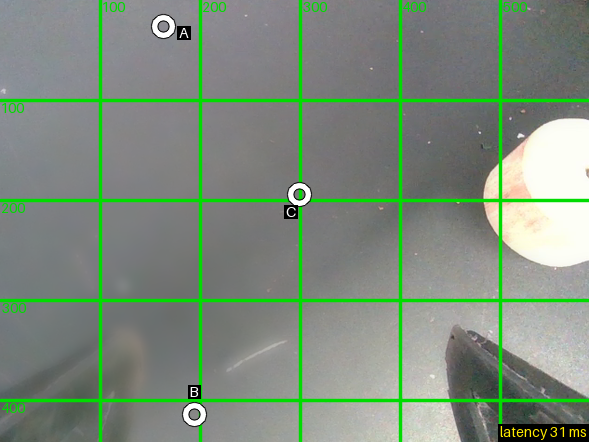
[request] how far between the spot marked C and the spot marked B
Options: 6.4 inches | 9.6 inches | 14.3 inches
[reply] 6.4 inches
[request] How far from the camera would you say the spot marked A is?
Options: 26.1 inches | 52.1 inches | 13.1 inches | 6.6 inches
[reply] 13.1 inches
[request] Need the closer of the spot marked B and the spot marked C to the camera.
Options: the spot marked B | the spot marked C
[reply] the spot marked B
